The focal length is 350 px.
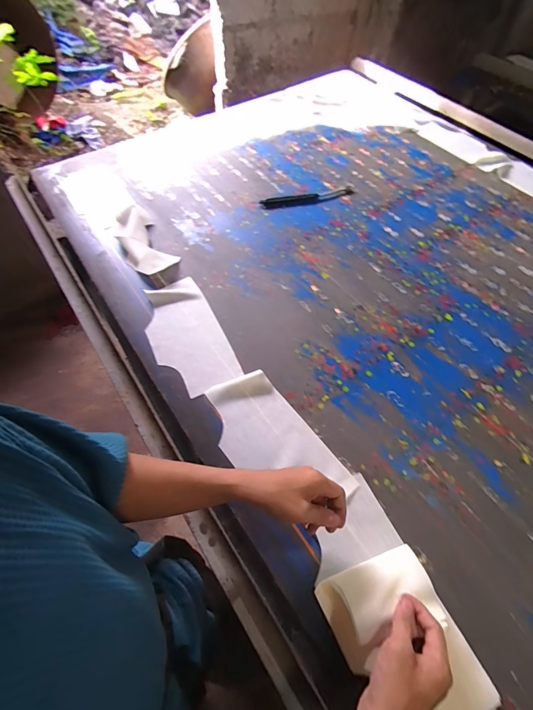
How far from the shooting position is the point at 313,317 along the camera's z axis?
0.720 metres

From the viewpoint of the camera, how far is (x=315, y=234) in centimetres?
85.8

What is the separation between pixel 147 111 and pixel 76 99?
0.343m

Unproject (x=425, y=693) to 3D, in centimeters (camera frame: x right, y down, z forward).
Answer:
(15.3, 32.7, 34.2)

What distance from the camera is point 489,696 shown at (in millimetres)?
405

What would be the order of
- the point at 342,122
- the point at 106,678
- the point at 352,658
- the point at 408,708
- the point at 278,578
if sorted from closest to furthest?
the point at 106,678 < the point at 408,708 < the point at 352,658 < the point at 278,578 < the point at 342,122

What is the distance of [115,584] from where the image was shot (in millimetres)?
319

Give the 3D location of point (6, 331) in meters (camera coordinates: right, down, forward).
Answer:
(-1.280, -0.116, 1.740)

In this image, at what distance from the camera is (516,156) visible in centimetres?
104.8

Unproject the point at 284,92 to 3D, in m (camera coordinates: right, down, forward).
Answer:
(0.062, -0.905, 1.217)

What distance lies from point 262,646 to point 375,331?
1.748 feet

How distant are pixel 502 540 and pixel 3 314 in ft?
6.707

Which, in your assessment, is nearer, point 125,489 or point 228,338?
point 125,489

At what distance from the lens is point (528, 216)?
0.895 m

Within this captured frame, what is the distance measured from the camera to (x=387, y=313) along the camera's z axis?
72.3 cm

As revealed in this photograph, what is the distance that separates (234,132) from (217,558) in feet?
4.219

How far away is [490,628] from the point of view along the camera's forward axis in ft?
1.466

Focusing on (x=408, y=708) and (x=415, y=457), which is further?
(x=415, y=457)

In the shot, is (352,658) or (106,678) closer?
(106,678)

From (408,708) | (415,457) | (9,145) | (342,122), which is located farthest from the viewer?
(9,145)

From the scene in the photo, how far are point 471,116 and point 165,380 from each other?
1260mm

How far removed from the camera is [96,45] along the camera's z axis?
2080 mm

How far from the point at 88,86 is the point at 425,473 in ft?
7.975
